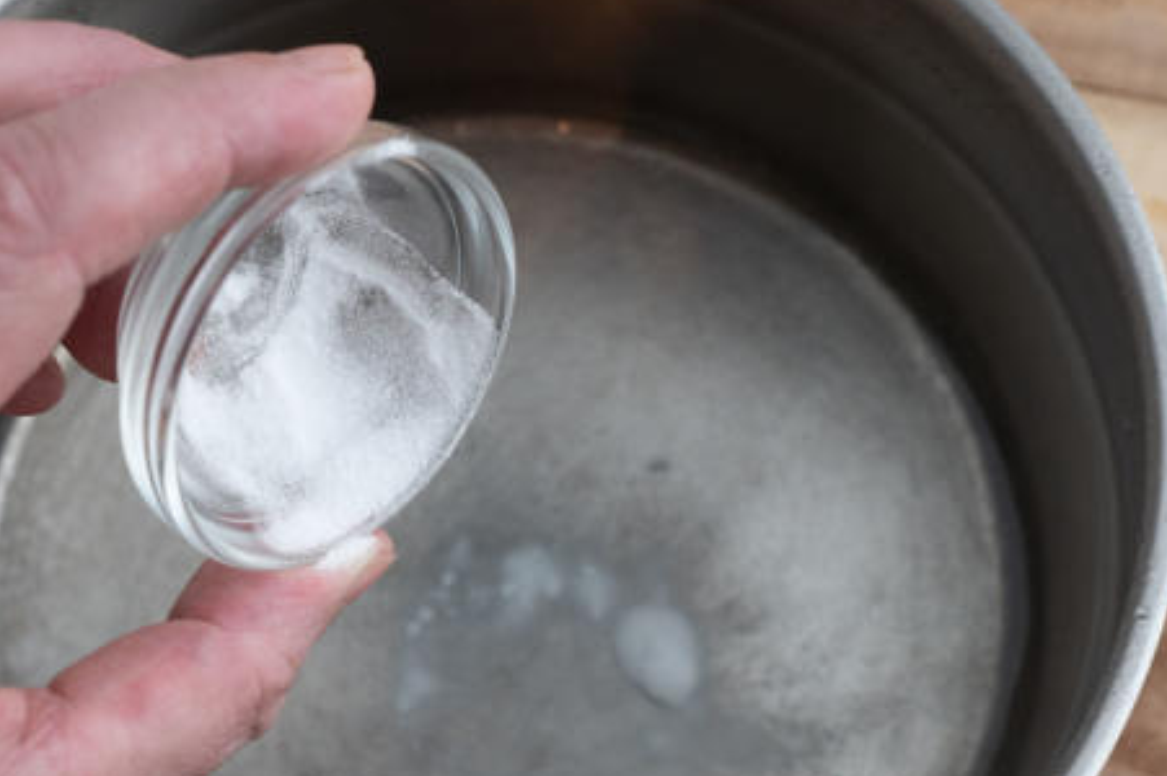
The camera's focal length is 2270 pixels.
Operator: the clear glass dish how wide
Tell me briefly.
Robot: Probably around 0.070 m.
